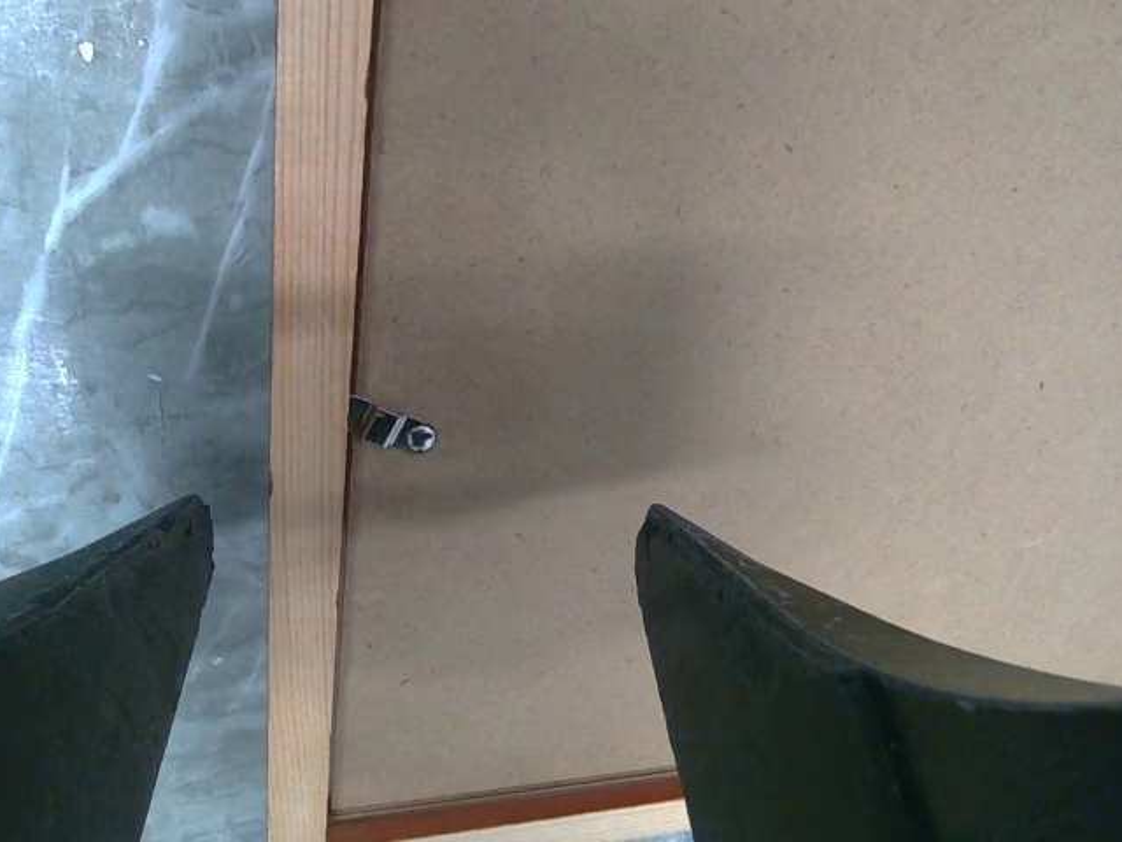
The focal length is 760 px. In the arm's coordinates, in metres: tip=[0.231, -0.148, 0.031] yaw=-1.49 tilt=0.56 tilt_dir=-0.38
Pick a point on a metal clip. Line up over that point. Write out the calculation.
Metal clip: pixel (386, 428)
Going straight down, the gripper lands at: (399, 466)
Offset right in the image ~ -0.003 m
Offset up in the image ~ 0.009 m
Image right, in the arm's axes = (cos(yaw), sin(yaw)) = (cos(-1.49), sin(-1.49)) = (0.081, -0.997)
Image up, in the arm's axes = (-sin(yaw), cos(yaw)) = (0.997, 0.081)
Move = offset right * image right + offset up * image up = -0.003 * (0.081, -0.997) + 0.009 * (0.997, 0.081) = (0.009, 0.004) m
Target = tip + move = (0.231, -0.148) + (0.009, 0.004) = (0.240, -0.144) m
Length of the move = sqrt(0.009**2 + 0.004**2) = 0.010 m
Lined up to begin with (within 0.02 m)? 0.010 < 0.02, so yes
